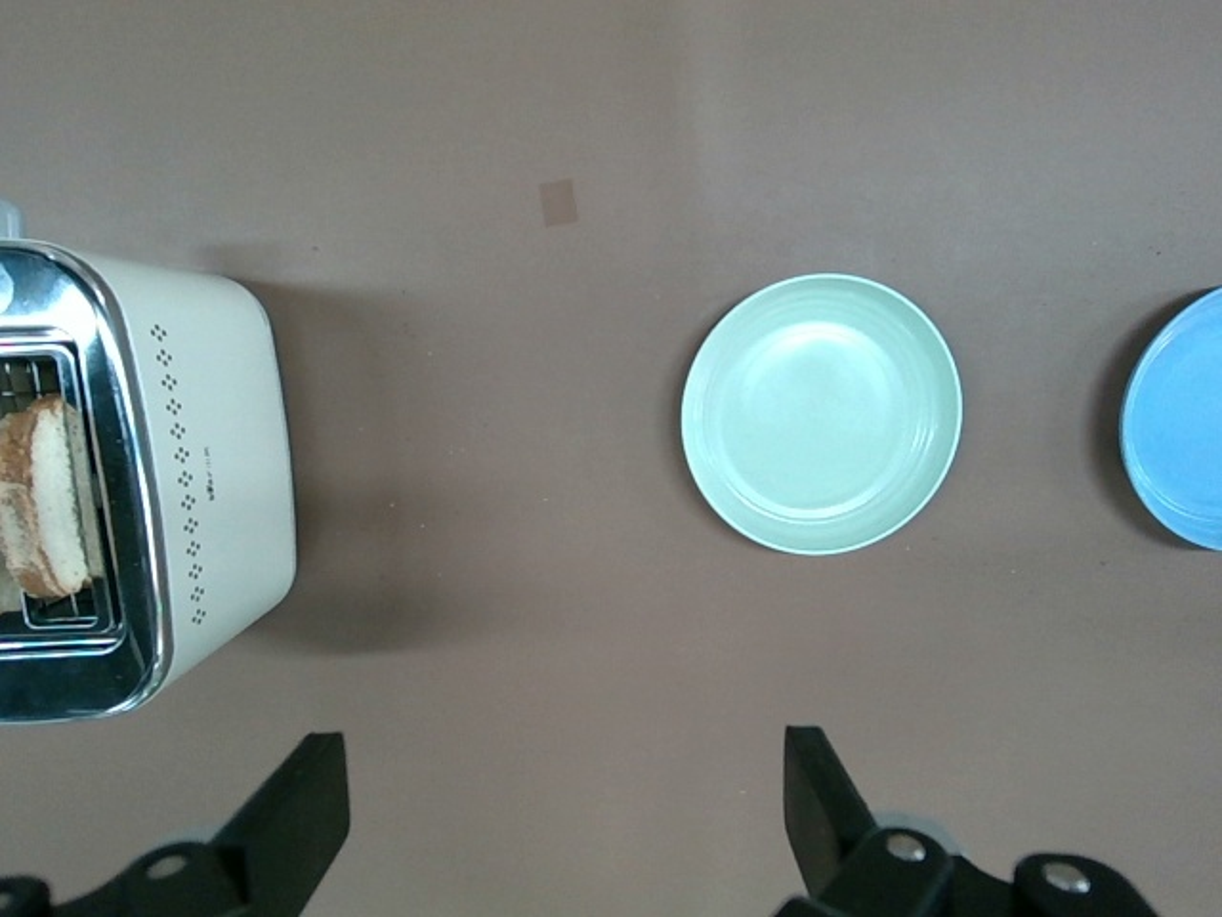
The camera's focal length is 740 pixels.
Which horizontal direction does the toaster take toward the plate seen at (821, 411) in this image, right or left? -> Right
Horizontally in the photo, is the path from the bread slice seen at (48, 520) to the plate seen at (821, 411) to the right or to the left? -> Right
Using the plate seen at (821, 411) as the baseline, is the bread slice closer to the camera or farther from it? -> Closer
